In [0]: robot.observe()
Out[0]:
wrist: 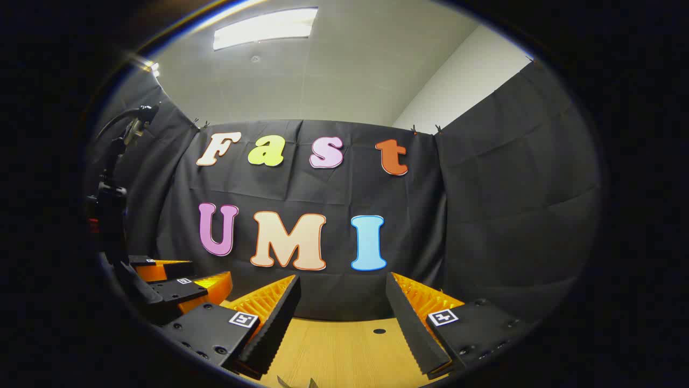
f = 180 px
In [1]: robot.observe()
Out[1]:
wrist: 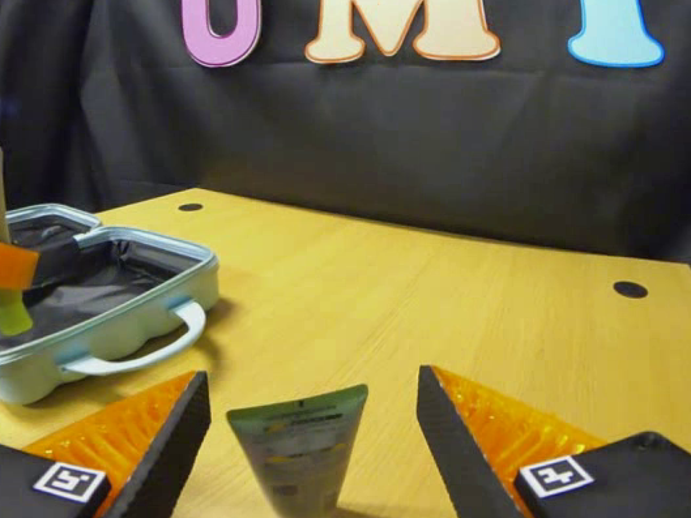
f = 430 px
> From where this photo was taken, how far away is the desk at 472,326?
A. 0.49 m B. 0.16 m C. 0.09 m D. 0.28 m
A.
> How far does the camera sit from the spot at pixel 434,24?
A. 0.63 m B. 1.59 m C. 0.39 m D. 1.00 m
A.
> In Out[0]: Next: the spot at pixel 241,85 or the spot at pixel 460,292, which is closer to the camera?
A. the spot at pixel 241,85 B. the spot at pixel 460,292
B.
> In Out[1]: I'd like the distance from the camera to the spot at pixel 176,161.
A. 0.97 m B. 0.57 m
A.
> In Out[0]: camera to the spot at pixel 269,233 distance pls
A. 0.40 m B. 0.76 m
B.
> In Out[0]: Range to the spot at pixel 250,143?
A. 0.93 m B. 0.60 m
A.
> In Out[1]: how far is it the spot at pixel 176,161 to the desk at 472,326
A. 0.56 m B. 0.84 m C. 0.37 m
B.
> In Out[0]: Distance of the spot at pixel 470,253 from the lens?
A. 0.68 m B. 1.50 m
A.
